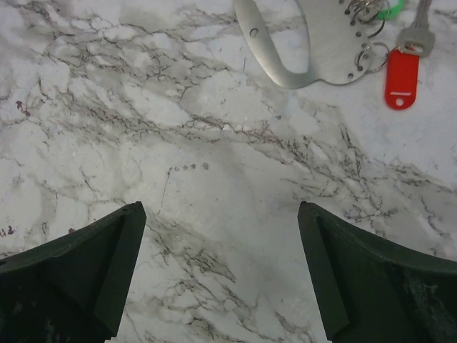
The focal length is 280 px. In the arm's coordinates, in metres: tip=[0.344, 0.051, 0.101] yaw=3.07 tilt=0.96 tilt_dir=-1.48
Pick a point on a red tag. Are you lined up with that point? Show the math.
Red tag: pixel (400, 77)
Spot straight below the gripper: (249, 204)
Gap right in the image ~ 0.120 m
Gap up in the image ~ 0.094 m
Image right, in the arm's axes = (cos(yaw), sin(yaw)) = (cos(3.07), sin(3.07)) = (-0.997, 0.072)
Image up, in the arm's axes = (-sin(yaw), cos(yaw)) = (-0.072, -0.997)
Move = gap right * image right + gap up * image up = 0.120 * (-0.997, 0.072) + 0.094 * (-0.072, -0.997) = (-0.126, -0.085) m
Target = tip + move = (0.344, 0.051) + (-0.126, -0.085) = (0.218, -0.034) m
Length of the move = sqrt((-0.126)**2 + (-0.085)**2) = 0.152 m
Lined up (within 0.02 m)? 0.152 >= 0.02, so no
